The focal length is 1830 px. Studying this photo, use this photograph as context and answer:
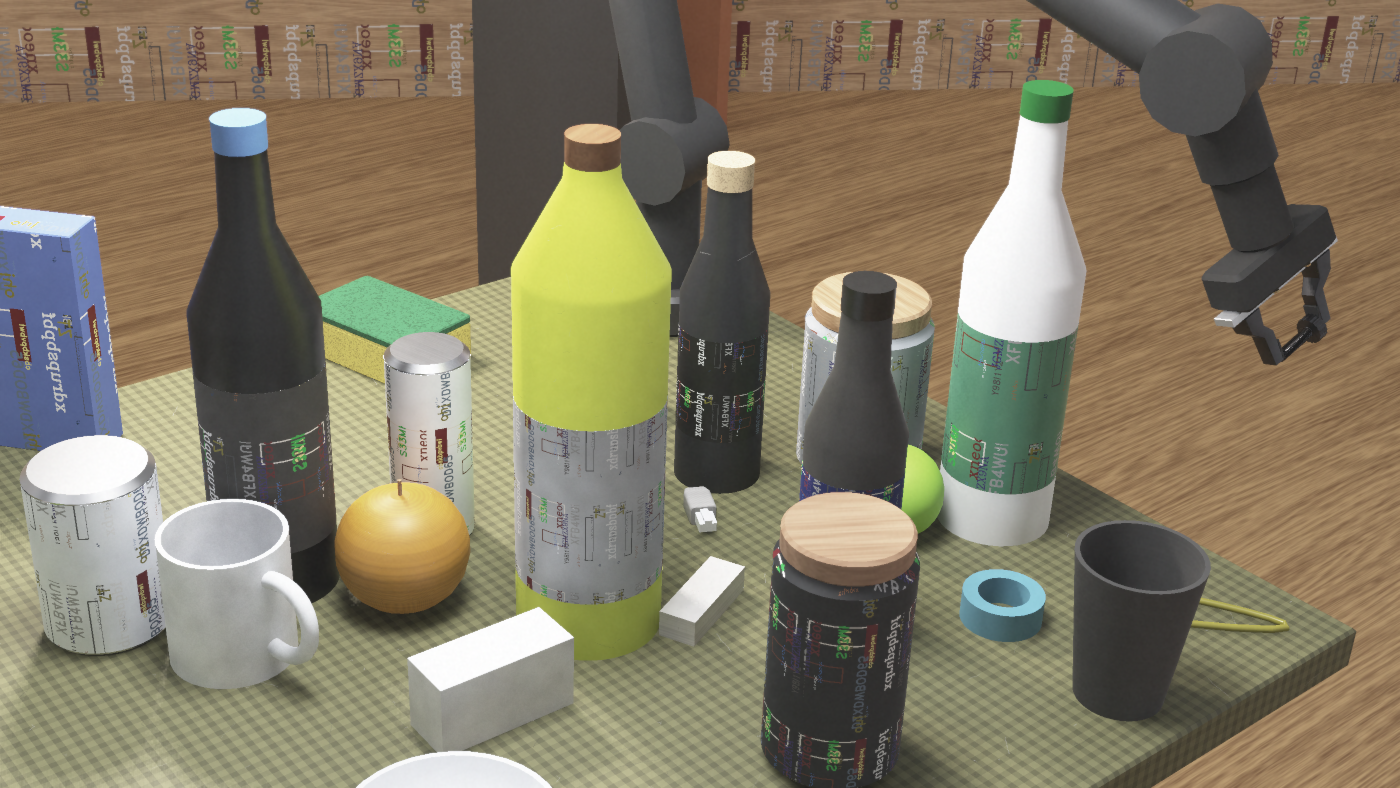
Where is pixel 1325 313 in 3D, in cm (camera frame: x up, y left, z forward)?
(5.5, -42.5, 124.2)

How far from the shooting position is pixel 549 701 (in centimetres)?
102.5

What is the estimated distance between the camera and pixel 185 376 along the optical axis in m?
1.37

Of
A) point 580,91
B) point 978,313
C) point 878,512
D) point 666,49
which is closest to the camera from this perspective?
point 878,512

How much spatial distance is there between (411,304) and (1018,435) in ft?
1.63

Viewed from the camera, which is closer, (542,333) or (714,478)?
(542,333)

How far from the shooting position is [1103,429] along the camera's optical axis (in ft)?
10.07

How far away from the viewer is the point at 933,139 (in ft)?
14.04

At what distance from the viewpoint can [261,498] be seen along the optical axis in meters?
1.07

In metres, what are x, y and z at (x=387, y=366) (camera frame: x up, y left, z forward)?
(0.017, 0.191, 1.118)

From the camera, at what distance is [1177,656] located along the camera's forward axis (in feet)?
3.37

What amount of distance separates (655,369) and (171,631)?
0.31 meters

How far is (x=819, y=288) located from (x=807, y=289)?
229.1cm

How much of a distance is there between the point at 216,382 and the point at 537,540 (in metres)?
0.20

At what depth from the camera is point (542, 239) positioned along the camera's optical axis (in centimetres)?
97.5

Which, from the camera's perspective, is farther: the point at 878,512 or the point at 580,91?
the point at 580,91

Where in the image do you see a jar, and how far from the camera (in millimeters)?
(839, 640), 927 millimeters

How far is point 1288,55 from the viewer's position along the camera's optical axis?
4704mm
